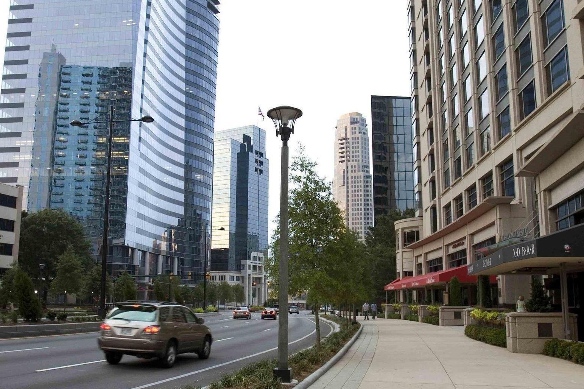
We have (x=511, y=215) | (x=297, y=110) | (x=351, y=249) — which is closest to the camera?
(x=297, y=110)

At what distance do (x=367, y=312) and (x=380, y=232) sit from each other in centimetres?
3095

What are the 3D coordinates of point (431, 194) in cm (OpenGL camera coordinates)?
(1440, -3, -5093)

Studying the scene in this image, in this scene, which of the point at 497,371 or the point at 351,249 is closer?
the point at 497,371

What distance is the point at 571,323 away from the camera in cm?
1535

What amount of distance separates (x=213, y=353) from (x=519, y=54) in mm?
24745

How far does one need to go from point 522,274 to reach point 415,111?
4171 centimetres

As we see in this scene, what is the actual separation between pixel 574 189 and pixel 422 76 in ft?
127

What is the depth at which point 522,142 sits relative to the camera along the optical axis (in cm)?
2780

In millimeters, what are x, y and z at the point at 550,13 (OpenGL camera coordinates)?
(13079, 9157, -25582)

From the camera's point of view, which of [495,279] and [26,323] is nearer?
[26,323]

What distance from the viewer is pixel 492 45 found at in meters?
33.1

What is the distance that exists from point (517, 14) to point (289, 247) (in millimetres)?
23365

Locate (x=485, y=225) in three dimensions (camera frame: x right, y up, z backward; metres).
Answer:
(12.55, -2.03, -31.98)

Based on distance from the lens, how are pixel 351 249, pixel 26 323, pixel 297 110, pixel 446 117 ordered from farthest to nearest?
pixel 446 117, pixel 26 323, pixel 351 249, pixel 297 110

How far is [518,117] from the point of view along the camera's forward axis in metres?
29.0

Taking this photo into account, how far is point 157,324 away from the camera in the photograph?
38.9ft

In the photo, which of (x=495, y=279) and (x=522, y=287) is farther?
(x=495, y=279)

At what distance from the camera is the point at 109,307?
152ft

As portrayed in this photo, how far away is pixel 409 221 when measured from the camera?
57.4 meters

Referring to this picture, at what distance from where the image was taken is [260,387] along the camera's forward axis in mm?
7996

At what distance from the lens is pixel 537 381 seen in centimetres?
1012

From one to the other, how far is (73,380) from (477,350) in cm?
1296
